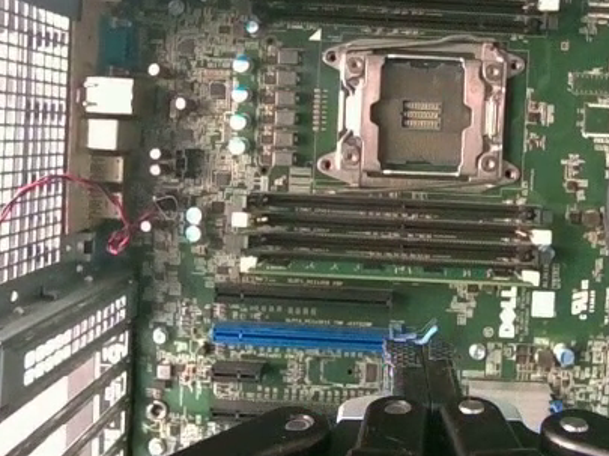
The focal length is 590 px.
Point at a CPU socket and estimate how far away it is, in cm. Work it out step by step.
Location: (421, 104)
Edges: (339, 112), (504, 112)
Span in the image = 504 - 339 = 165 px
Actual span: about 8.5 cm
Depth = focal length * actual span / span in the image = 590 * 8.5 / 165 = 30.4 cm
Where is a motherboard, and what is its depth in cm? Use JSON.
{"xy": [385, 127], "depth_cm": 30.5}
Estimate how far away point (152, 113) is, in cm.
30.8
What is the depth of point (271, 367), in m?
0.309
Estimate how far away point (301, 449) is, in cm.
9.5
